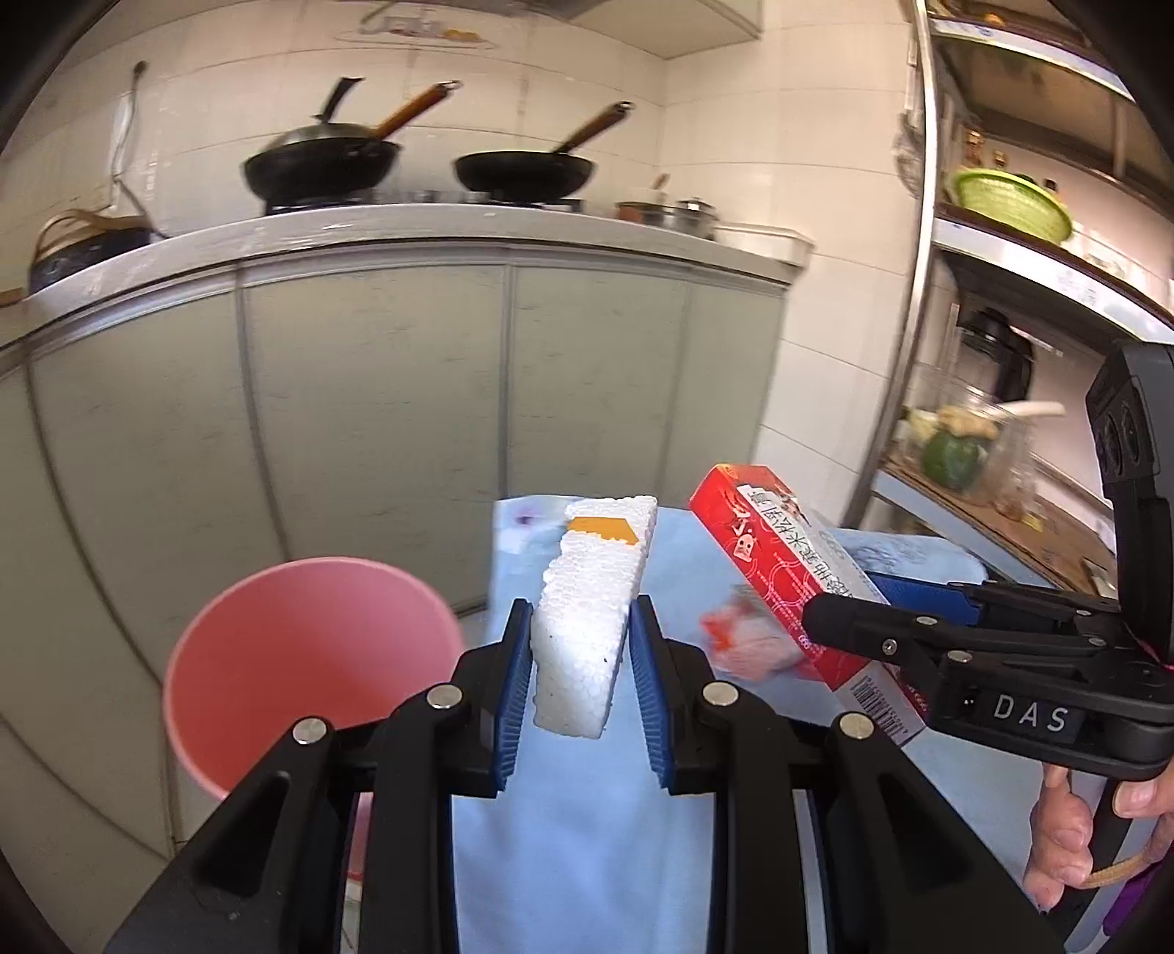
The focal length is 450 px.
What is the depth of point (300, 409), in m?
0.528
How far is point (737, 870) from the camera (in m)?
0.041
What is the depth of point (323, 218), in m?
0.413
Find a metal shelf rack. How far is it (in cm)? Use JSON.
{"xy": [916, 293], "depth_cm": 45.1}
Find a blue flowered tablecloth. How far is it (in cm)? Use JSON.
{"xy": [587, 843], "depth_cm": 17.7}
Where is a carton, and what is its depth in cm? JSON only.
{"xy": [777, 565], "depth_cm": 15.9}
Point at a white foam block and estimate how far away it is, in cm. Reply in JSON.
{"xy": [591, 609], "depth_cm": 12.1}
